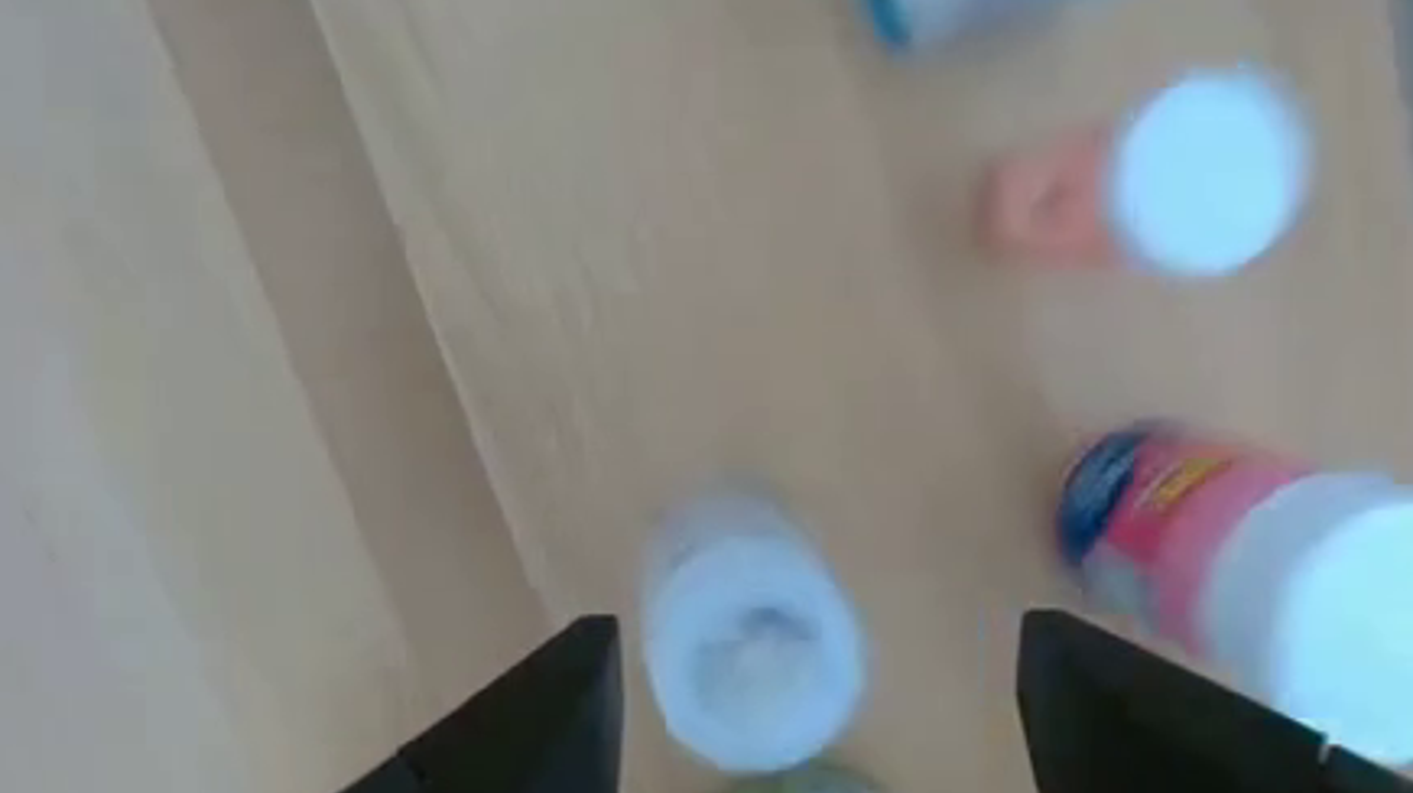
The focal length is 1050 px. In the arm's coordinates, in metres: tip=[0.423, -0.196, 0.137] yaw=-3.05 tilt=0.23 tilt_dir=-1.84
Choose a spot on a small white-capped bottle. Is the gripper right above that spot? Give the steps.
Small white-capped bottle: at (751, 645)
Going straight down, the gripper lands at: (759, 580)
Offset right in the picture ≈ -0.001 m
Offset up in the picture ≈ -0.009 m
Picture right, in the arm's axes = (cos(yaw), sin(yaw)) = (cos(-3.05), sin(-3.05)) = (-0.996, -0.091)
Picture up, in the arm's axes = (-sin(yaw), cos(yaw)) = (0.091, -0.996)
Move = offset right * picture right + offset up * picture up = -0.001 * (-0.996, -0.091) + (-0.009) * (0.091, -0.996) = (0.000, 0.009) m
New position = tip + move = (0.423, -0.196) + (0.000, 0.009) = (0.423, -0.187) m
Length of the move = sqrt(0.000^2 + 0.009^2) = 0.009 m
Lined up (within 0.02 m)? 0.009 < 0.02, so yes
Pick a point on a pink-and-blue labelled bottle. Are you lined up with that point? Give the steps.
Pink-and-blue labelled bottle: at (1307, 576)
Going straight down, the gripper lands at: (759, 580)
Offset right in the picture ≈ 0.073 m
Offset up in the picture ≈ 0.003 m
Picture right, in the arm's axes = (cos(yaw), sin(yaw)) = (cos(-3.05), sin(-3.05)) = (-0.996, -0.091)
Picture up, in the arm's axes = (-sin(yaw), cos(yaw)) = (0.091, -0.996)
Move = offset right * picture right + offset up * picture up = 0.073 * (-0.996, -0.091) + 0.003 * (0.091, -0.996) = (-0.072, -0.010) m
New position = tip + move = (0.423, -0.196) + (-0.072, -0.010) = (0.351, -0.206) m
Length of the move = sqrt((-0.072)^2 + (-0.010)^2) = 0.073 m
Lined up (within 0.02 m)? 0.073 >= 0.02, so no
